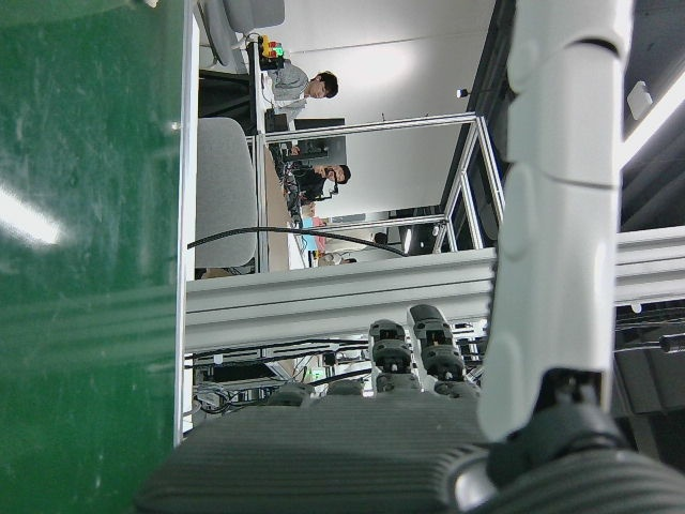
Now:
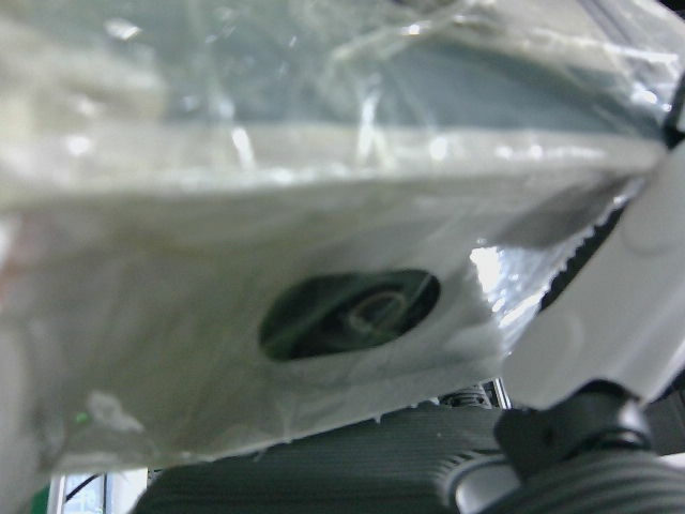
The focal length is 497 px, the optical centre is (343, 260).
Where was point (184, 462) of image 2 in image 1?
out of view
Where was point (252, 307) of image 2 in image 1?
out of view
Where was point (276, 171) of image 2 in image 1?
out of view
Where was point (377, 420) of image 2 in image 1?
out of view
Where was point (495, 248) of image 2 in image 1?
out of view
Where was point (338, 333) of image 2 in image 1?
out of view
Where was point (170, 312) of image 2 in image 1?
out of view
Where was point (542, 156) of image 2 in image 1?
out of view
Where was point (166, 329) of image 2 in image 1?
out of view
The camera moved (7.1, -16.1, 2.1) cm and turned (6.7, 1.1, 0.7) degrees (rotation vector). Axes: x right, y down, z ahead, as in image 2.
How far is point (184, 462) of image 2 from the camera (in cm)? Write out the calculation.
Same point in image 1: out of view, so can't triangulate
Depth: about 14.5 cm
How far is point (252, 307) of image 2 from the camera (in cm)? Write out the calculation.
Same point in image 1: out of view, so can't triangulate
Depth: about 11.4 cm
